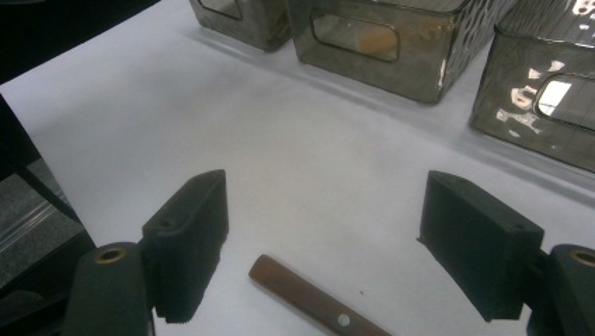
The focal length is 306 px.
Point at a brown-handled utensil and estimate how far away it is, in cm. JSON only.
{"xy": [314, 297], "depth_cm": 16.6}
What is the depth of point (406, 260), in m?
0.177
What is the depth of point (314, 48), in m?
0.288
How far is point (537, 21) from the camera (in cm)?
24.1
